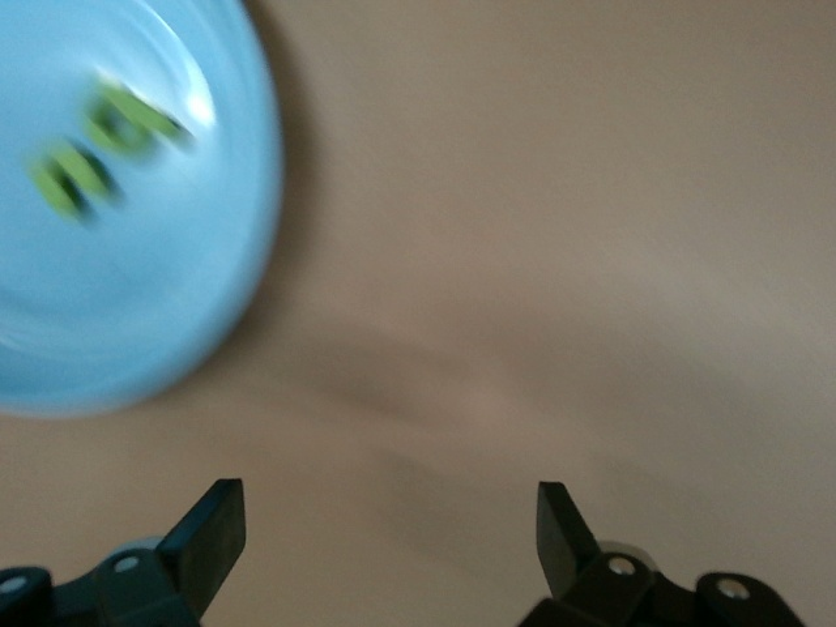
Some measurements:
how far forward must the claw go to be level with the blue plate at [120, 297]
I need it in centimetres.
About 4.4 cm.
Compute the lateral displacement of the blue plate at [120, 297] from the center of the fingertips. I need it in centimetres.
From here, 11.1 cm left.
